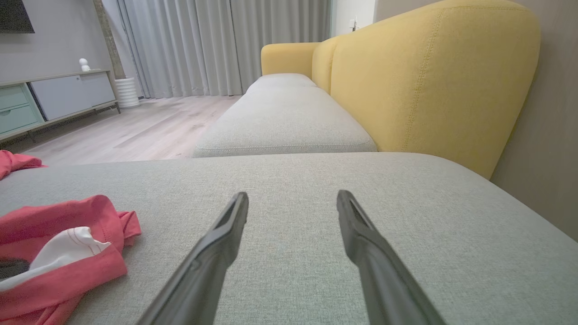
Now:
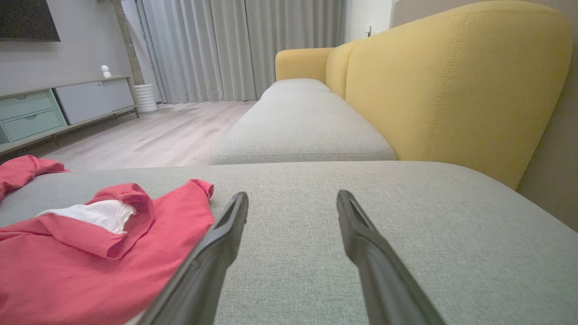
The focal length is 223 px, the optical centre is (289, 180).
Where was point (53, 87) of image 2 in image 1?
[28, 81]
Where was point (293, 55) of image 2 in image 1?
[279, 50]
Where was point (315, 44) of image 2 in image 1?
[301, 38]
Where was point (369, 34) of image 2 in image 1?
[354, 29]
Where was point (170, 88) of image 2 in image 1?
[153, 82]
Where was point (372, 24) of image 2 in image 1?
[356, 19]
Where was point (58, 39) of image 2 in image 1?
[31, 31]
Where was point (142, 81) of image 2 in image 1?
[123, 75]
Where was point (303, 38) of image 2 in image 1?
[289, 32]
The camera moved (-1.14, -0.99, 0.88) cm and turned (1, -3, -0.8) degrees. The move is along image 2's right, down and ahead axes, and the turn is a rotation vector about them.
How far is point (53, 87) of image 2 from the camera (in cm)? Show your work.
In image 1: (28, 81)
Lens distortion: too large to triangulate
Estimated depth ≈ 173.0 cm
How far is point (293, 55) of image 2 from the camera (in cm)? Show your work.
In image 1: (279, 50)
Lens distortion: small
Corrected for the turn = (279, 50) rotated by (-1, 3, 0.8) degrees = (292, 55)
Shift in x = 292 − 293 = -1 px, too small to triangulate
Estimated depth ≈ 258.9 cm
